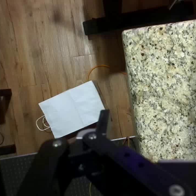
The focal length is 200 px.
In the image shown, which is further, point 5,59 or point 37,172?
point 5,59

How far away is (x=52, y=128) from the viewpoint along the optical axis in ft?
4.13

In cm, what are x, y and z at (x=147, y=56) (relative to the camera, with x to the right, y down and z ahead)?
(10.8, -9.1, 42.9)

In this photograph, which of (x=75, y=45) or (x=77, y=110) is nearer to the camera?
(x=77, y=110)

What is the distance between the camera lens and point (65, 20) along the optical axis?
4.334ft

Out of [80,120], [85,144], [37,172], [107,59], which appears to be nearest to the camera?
[37,172]

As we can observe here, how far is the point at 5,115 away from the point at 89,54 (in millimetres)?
680

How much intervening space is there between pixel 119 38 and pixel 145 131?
0.97m

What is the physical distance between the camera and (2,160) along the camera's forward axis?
141.6 cm

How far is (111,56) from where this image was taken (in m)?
1.31

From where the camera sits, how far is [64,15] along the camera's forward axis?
1.32m

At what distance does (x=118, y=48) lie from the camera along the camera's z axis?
51.36 inches

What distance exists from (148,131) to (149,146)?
34mm

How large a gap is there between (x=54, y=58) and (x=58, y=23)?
0.733ft

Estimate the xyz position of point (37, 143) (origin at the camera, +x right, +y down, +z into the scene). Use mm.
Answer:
(-395, 304, 1407)

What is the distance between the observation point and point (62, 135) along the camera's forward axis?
1.25 meters

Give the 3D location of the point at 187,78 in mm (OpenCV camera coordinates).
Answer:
(200, -44, 423)

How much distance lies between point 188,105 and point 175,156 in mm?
122

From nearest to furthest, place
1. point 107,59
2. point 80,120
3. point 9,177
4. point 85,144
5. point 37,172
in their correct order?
point 37,172
point 85,144
point 80,120
point 107,59
point 9,177

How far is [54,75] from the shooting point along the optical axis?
1362 mm

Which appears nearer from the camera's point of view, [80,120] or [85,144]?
[85,144]

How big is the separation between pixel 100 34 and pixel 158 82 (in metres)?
0.96

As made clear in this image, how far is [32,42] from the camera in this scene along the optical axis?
1.36 meters
